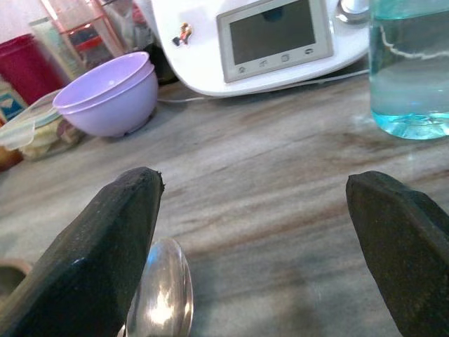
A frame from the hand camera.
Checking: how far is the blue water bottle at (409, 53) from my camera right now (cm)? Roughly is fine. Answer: 18 centimetres
